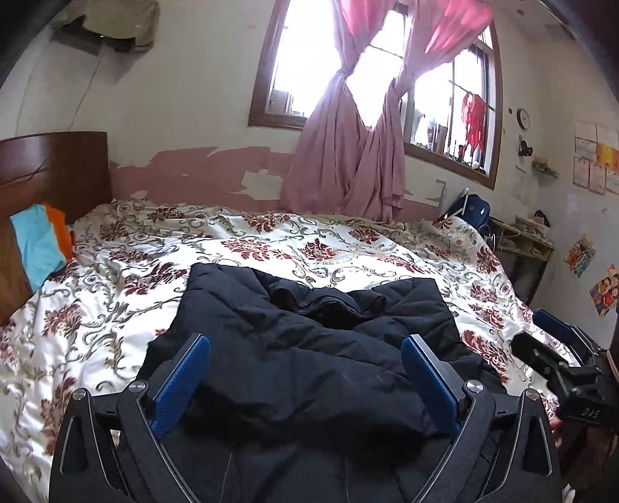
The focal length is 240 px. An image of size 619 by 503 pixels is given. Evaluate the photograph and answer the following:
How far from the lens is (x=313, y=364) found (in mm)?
258

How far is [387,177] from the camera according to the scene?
1145 mm

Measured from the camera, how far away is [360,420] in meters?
0.20

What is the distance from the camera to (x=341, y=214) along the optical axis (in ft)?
4.11

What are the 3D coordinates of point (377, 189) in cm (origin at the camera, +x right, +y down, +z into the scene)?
(38.9, -43.4, 119.6)

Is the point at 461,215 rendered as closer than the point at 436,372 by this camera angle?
No

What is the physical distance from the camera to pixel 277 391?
22.2 centimetres

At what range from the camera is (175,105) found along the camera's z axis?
91.5cm

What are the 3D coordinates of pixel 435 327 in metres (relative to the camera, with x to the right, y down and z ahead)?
(0.221, 0.097, 0.357)

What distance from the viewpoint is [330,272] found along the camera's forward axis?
65.6 cm

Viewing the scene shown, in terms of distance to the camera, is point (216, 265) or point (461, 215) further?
point (461, 215)

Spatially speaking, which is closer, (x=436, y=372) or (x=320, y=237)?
(x=436, y=372)

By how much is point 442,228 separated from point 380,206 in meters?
0.39

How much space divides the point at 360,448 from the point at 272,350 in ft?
0.50

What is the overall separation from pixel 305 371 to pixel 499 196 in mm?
2023

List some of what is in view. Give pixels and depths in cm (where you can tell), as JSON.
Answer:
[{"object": "large black padded jacket", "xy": [294, 387], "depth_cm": 23.1}, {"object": "cluttered shelf", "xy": [522, 240]}, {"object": "dark backpack", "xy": [474, 211], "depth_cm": 115.1}, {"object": "wooden headboard", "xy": [54, 170]}, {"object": "floral bedspread", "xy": [271, 248], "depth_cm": 66.4}]

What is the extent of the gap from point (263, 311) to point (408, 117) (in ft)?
4.62

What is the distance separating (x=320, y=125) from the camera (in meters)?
1.05
